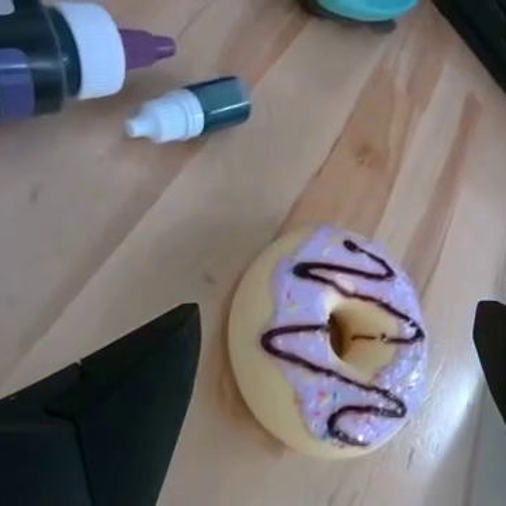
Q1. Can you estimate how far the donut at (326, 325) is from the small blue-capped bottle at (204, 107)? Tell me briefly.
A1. roughly 88 mm

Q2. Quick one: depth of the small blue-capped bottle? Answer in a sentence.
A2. Its depth is about 163 mm.

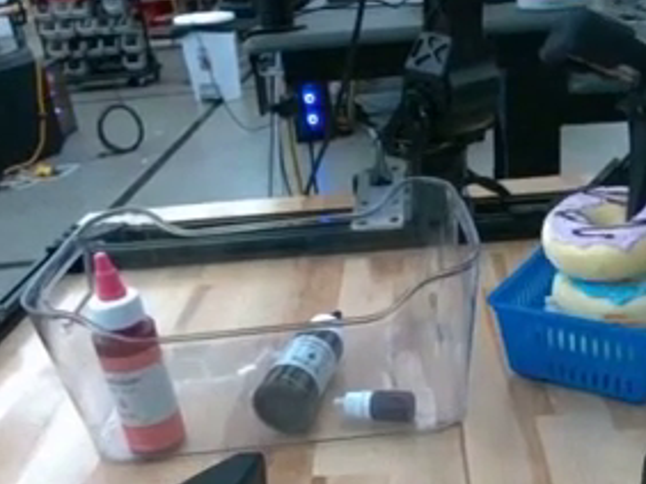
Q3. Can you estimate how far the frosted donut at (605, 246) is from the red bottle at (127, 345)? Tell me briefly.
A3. roughly 280 mm

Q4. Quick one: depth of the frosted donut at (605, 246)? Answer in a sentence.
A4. Its depth is about 443 mm.

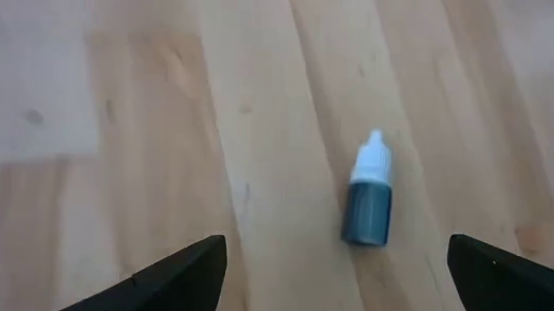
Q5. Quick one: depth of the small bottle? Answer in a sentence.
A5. Its depth is about 134 mm.

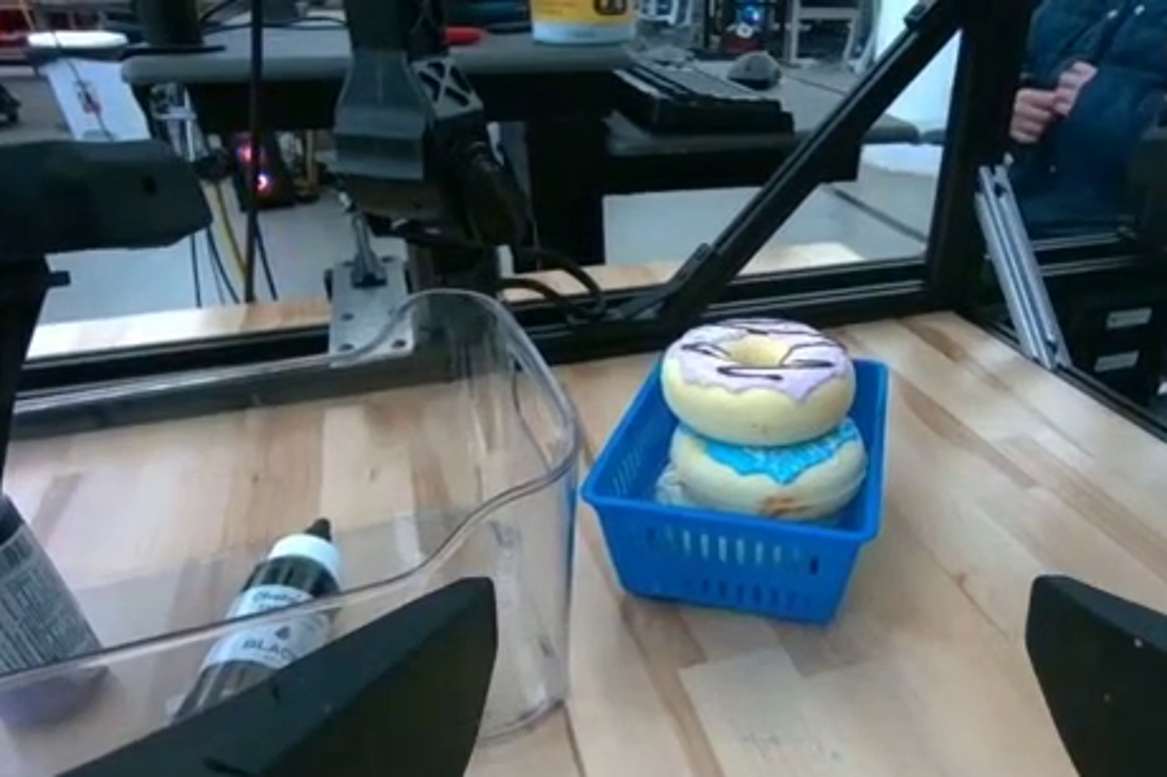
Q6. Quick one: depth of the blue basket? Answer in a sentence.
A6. Its depth is about 318 mm.

